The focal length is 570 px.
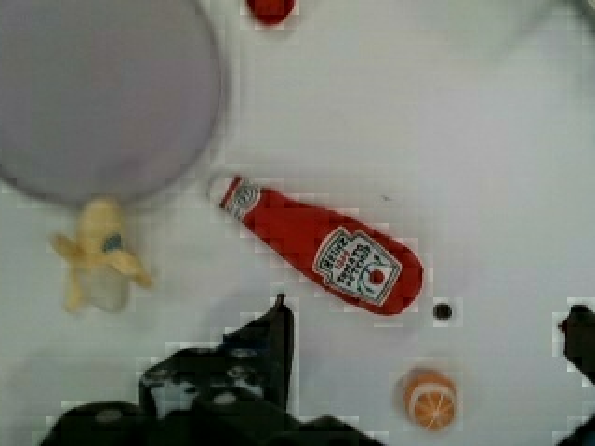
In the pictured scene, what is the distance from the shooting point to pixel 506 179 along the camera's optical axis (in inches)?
21.20

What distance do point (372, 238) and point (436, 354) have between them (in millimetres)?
132

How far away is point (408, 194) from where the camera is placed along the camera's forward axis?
1.779ft

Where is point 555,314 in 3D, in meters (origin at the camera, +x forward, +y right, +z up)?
(0.522, 0.236, -0.084)

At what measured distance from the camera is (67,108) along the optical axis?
50.4 cm

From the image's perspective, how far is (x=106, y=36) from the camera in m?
0.494

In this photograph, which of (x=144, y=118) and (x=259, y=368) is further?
(x=144, y=118)

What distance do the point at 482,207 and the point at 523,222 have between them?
0.040m

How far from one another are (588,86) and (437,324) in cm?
27.0

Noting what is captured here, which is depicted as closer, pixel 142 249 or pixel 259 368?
pixel 259 368

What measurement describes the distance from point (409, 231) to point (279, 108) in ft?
0.567

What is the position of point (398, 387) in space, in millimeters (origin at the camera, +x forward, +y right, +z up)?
(526, 93, -151)

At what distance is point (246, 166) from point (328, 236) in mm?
121

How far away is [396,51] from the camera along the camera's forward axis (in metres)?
0.557

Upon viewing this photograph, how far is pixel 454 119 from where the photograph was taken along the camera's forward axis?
548 mm

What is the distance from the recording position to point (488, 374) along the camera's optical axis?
1.708ft

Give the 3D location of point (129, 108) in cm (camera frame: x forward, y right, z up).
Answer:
(50.7, -14.7, 10.0)

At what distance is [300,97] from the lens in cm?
55.9

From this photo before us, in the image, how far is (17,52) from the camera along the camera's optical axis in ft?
1.618

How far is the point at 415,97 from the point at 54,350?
0.419 metres

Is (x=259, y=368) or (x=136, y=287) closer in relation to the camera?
(x=259, y=368)
